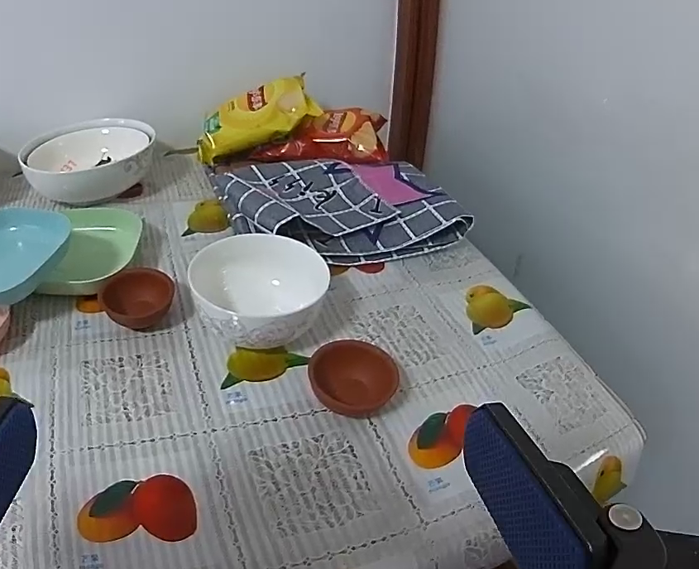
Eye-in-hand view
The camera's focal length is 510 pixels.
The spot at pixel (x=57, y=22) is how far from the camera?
22 in

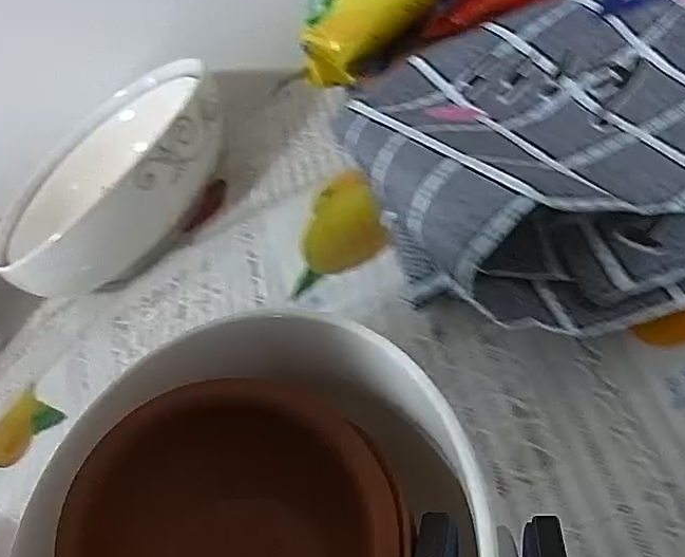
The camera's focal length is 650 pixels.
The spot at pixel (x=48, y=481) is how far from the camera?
6 in

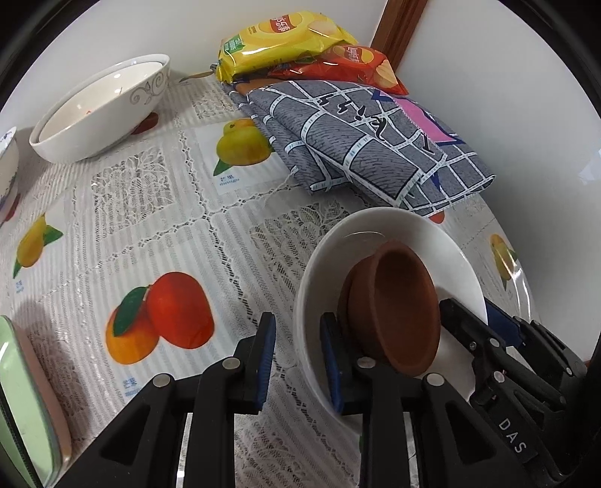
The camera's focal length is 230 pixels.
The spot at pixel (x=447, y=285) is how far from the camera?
5 in

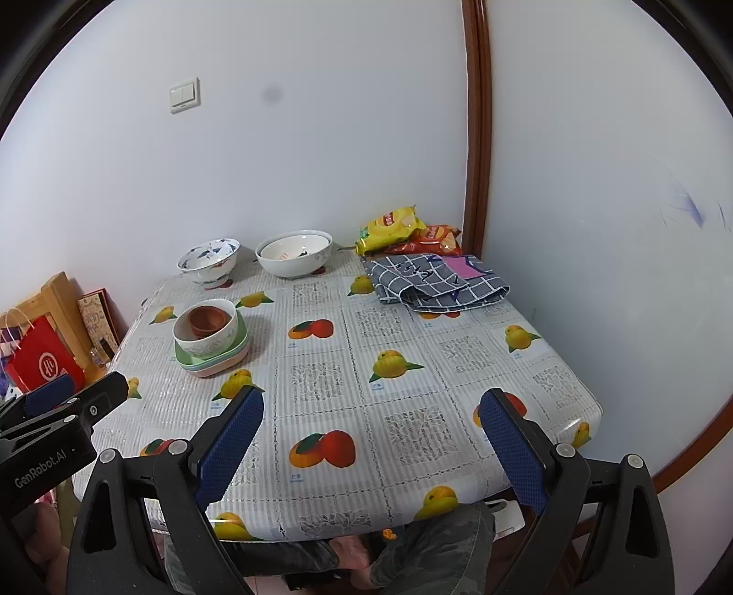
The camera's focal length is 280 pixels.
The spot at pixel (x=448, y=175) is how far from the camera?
29 in

